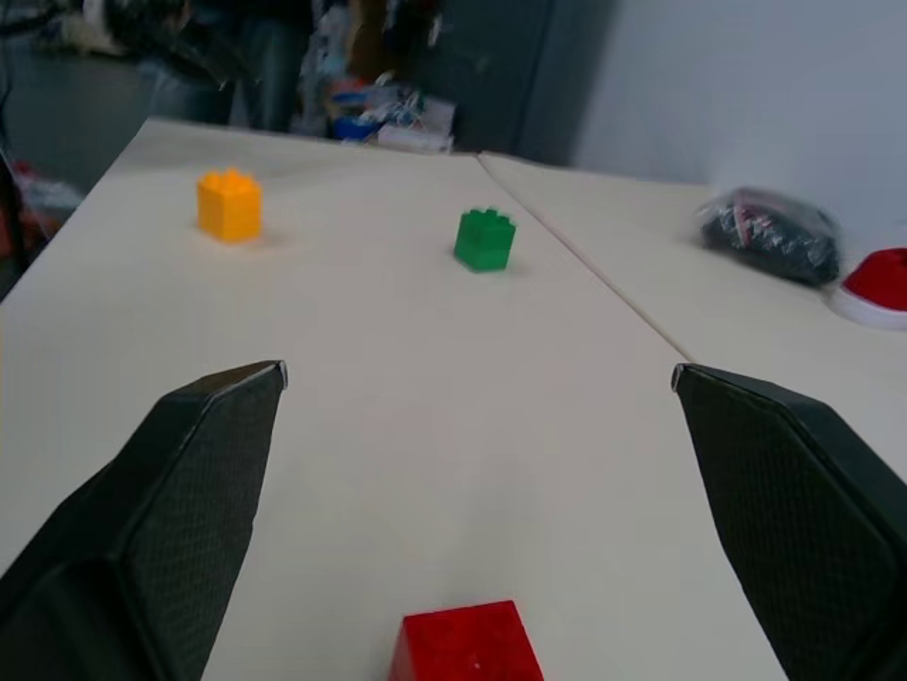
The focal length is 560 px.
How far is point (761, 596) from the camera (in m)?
0.074
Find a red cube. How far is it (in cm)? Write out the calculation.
Position in the image: (466, 646)
Endpoints: (398, 640), (529, 640)
Apparent size = 529 - 398 = 131 px
Real size: about 3.2 cm
Depth = focal length * real size / apparent size = 560 * 3.2 / 131 = 13.7 cm
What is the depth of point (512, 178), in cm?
69.8
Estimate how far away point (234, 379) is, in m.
0.083
